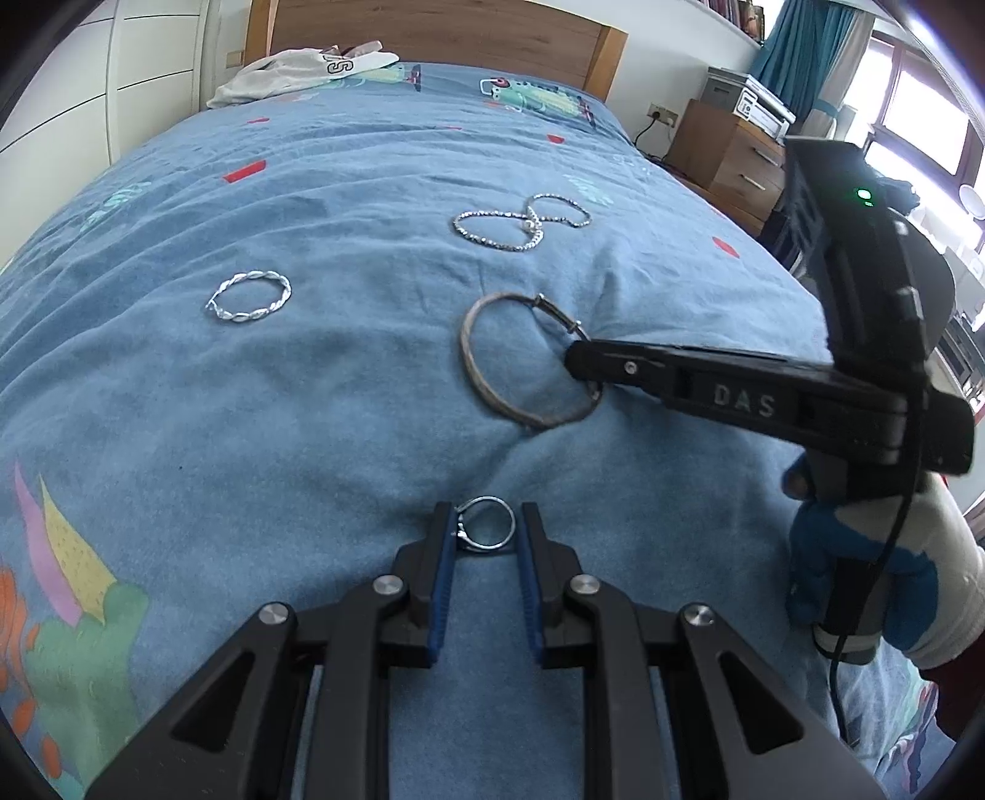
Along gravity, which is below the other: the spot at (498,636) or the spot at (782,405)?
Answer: spot at (498,636)
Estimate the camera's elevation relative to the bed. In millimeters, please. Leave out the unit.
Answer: 111
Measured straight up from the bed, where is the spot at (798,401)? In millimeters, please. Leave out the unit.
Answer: 73
